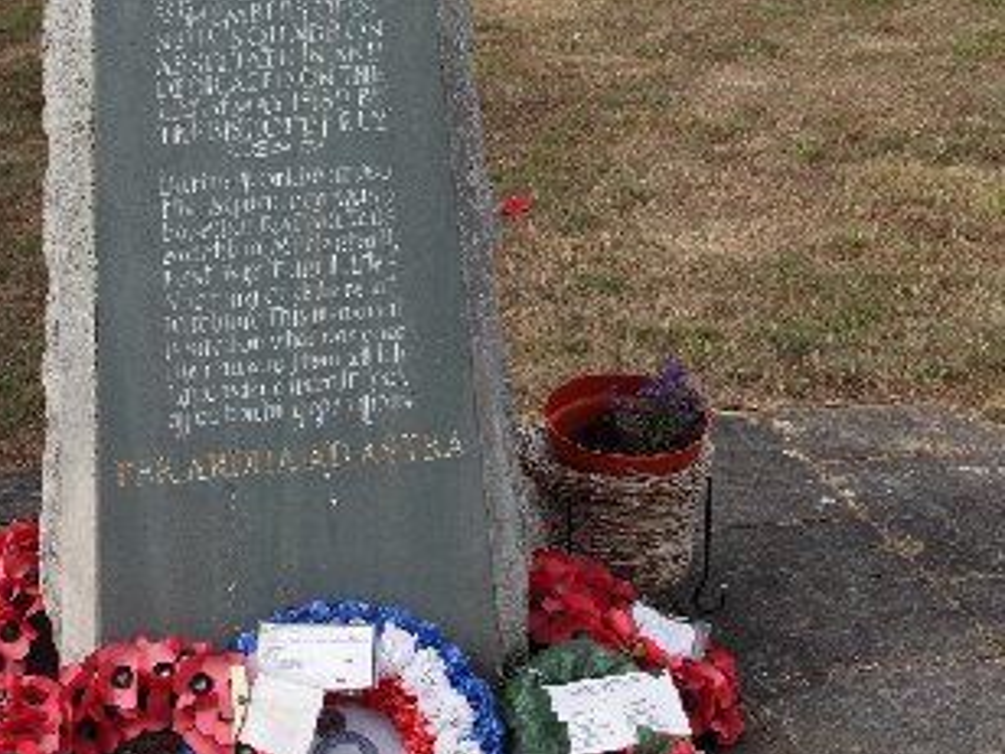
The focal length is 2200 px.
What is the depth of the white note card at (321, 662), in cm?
377.5
